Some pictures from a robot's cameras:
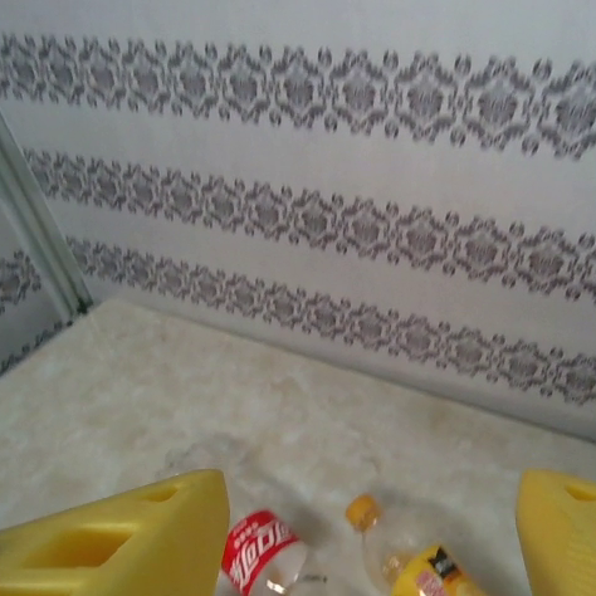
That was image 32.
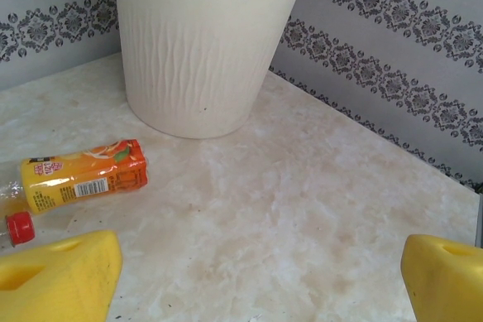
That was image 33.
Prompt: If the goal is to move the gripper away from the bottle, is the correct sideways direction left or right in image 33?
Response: right

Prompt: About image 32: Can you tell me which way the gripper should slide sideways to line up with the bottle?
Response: right

